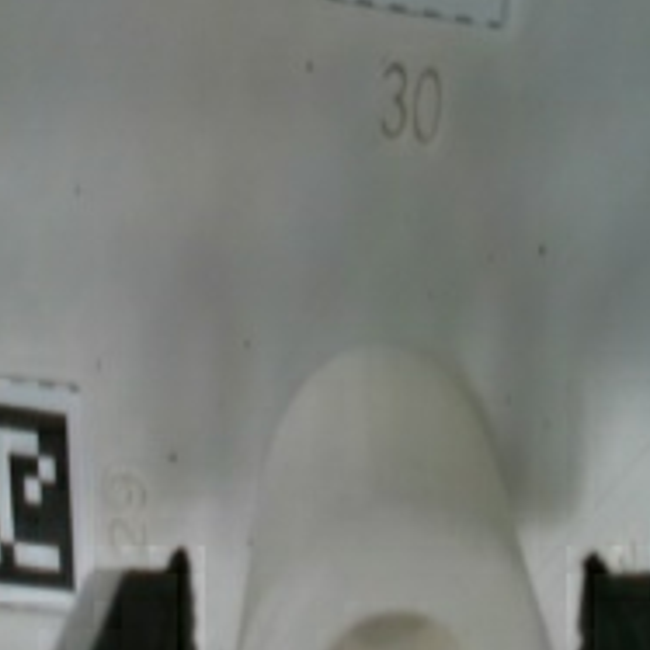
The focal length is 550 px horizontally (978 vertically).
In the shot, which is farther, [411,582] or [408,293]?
[408,293]

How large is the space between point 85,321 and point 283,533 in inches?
1.52

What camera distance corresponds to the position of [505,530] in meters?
0.07

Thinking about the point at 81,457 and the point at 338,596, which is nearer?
the point at 338,596

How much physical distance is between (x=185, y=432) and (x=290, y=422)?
0.02 m

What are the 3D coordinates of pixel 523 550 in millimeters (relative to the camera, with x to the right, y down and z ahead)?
(35, 22, 95)

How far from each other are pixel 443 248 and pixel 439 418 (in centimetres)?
1.5

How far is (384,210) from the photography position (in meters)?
0.08

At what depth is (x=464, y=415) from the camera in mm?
85

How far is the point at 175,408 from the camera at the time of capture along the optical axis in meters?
0.09

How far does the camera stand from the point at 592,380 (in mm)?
88

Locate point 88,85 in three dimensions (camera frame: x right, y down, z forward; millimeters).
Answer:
(-34, -19, 80)

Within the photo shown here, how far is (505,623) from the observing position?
66 millimetres

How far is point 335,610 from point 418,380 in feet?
0.09

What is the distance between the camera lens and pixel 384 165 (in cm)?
8.1

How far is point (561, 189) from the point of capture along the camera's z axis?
82mm

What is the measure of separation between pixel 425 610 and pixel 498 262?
0.114 ft

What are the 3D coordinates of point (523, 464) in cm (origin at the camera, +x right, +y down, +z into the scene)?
(3.4, 1.3, 9.2)

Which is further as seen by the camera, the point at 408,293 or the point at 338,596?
the point at 408,293

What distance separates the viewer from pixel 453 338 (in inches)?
3.43
